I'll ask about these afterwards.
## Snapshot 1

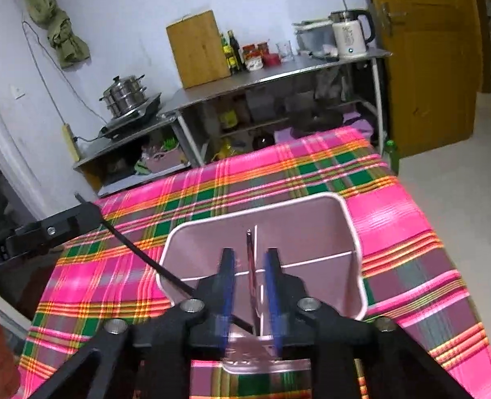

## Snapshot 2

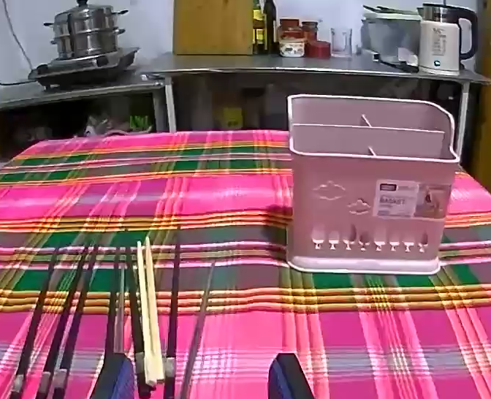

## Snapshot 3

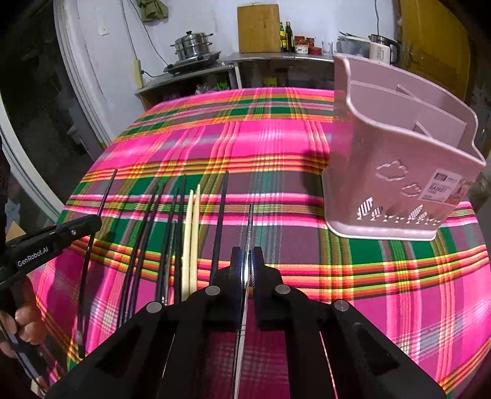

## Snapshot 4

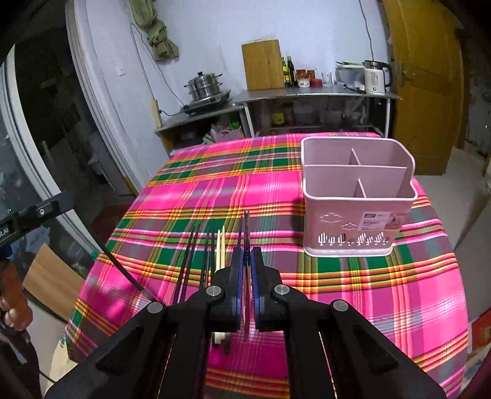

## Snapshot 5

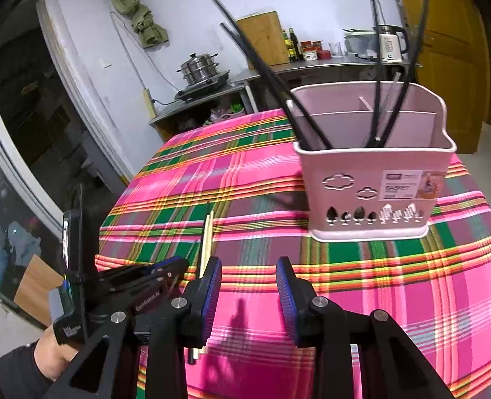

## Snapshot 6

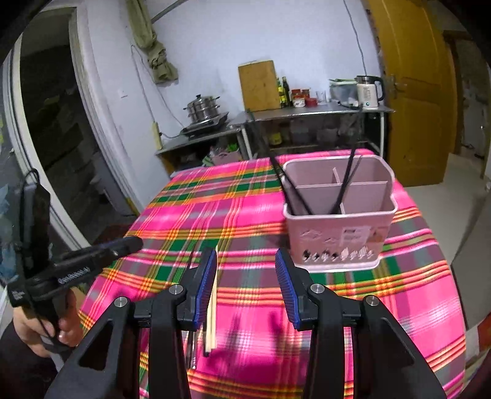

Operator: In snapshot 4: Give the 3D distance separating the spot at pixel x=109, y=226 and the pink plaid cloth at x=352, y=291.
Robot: That's roughly 218.5 centimetres.
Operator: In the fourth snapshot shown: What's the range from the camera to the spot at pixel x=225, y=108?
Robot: Estimated at 116.1 centimetres.
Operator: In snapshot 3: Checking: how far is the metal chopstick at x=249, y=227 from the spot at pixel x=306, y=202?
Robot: Roughly 6.4 centimetres in a straight line.
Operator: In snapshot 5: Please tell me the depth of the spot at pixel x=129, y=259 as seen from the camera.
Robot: Its depth is about 29.6 centimetres.
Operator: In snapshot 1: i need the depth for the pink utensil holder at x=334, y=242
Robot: About 20.5 centimetres.
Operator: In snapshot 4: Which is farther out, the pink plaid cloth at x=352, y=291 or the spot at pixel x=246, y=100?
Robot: The farther one is the spot at pixel x=246, y=100.
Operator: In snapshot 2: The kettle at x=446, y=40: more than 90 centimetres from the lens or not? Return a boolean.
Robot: true
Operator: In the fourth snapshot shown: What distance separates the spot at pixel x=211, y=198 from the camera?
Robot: Roughly 41.8 centimetres.
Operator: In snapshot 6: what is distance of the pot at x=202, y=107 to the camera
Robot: 130.2 centimetres.
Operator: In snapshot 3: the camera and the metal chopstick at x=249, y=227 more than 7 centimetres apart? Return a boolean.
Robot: true
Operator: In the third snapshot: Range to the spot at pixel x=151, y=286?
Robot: Maybe 15.2 centimetres.
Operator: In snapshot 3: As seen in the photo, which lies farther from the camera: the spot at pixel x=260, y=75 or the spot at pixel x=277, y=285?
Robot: The spot at pixel x=260, y=75, by depth.
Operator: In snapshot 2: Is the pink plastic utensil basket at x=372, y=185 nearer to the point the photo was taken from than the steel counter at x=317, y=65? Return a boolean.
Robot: true
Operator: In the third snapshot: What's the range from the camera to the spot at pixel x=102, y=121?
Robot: The spot at pixel x=102, y=121 sits about 88.7 centimetres away.
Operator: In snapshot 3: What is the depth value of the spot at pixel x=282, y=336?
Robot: Depth: 11.4 centimetres.
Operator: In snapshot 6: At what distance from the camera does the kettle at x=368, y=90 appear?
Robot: Roughly 85.9 centimetres from the viewpoint.
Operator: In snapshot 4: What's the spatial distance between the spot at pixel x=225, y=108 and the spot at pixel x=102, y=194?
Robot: 240.5 centimetres
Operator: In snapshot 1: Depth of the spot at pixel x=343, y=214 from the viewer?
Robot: Its depth is about 17.4 centimetres.
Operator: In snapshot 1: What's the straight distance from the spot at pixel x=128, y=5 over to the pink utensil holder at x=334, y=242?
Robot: Estimated: 177.3 centimetres.
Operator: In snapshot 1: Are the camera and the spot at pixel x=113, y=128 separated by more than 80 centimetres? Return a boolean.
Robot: true
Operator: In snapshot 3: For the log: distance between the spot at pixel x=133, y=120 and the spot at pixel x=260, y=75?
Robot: Somewhere around 100.4 centimetres.
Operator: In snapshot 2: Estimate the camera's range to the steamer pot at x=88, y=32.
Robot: About 147.7 centimetres.
